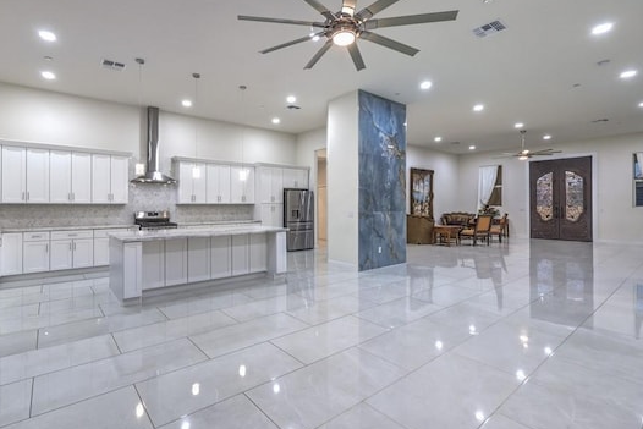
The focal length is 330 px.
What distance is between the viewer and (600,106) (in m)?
7.69

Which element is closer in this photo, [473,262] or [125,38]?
[125,38]

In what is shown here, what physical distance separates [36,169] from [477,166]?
46.4 ft

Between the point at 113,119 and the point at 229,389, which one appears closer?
the point at 229,389

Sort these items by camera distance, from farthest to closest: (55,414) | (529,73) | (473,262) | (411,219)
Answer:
(411,219) → (473,262) → (529,73) → (55,414)

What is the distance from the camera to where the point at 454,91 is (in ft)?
21.1

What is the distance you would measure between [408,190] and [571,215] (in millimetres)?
5332

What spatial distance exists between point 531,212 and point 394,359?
1210 cm

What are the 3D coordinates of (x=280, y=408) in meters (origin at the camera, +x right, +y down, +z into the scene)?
(-0.27, 1.21, 2.07)

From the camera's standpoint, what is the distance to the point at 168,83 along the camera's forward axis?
5522 millimetres

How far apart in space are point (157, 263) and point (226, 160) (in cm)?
421

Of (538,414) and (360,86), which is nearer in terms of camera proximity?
(538,414)

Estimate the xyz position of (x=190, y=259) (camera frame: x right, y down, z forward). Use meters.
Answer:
(-1.89, 0.64, 4.54)

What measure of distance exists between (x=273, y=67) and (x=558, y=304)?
16.7 ft

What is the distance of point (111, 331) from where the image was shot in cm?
313

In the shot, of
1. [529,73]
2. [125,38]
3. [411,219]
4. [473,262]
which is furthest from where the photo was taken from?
[411,219]

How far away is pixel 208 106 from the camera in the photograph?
6.91 metres

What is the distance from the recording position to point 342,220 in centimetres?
654

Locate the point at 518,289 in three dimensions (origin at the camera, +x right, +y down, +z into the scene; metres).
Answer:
(2.88, 1.09, 5.16)

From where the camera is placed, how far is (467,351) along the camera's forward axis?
299cm

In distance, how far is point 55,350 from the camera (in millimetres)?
2715

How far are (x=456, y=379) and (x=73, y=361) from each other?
9.82 feet

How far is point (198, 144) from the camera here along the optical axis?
7.67 metres
